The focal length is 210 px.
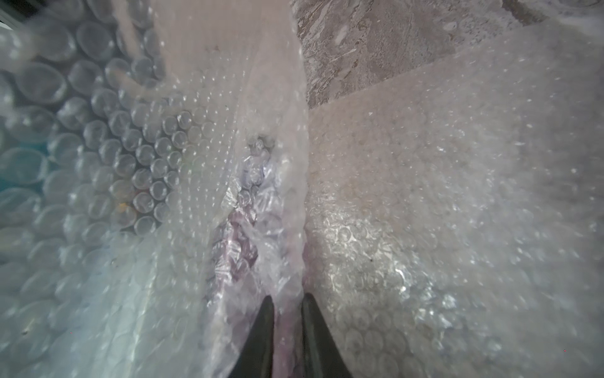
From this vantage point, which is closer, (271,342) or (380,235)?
(271,342)

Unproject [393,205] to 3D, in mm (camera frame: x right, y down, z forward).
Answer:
(70, 12, 142)

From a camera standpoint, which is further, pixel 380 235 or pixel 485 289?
pixel 380 235

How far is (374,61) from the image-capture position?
8.32 inches

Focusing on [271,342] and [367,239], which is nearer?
[271,342]

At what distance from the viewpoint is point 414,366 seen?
0.104m

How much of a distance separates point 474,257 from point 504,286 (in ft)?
0.050

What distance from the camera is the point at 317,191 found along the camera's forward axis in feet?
0.572

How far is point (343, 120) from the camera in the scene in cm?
19.6

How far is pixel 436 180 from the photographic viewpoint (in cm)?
13.7

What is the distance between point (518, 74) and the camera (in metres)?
0.142

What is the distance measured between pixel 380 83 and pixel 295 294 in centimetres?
18.9

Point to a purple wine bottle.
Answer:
(236, 243)

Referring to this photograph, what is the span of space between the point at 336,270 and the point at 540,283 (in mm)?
95

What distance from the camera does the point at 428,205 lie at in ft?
0.432

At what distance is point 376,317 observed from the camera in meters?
0.119

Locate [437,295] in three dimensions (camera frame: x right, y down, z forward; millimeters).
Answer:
(78, 54, 111)

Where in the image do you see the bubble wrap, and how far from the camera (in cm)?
[424,197], 13.5 cm

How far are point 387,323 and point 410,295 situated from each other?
19mm
